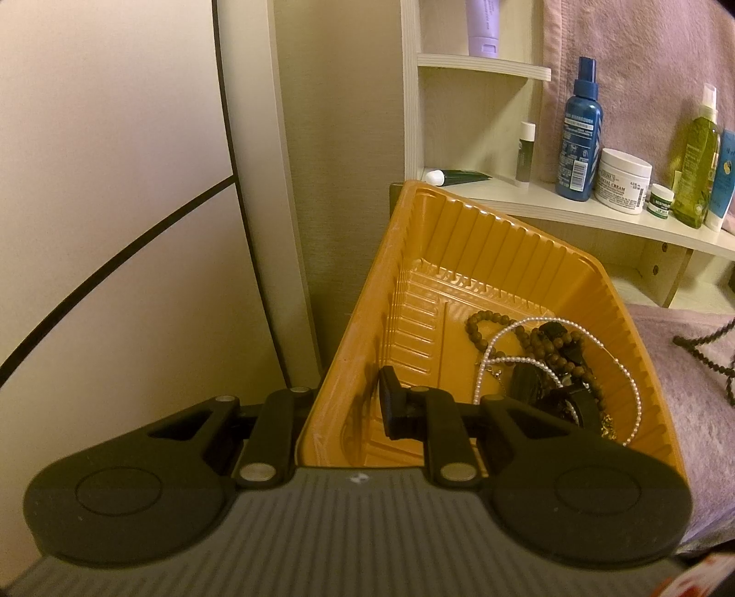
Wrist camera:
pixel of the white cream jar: <622, 181>
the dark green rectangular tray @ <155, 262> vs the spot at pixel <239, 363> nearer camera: no dark green rectangular tray in this image
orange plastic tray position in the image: <460, 239>
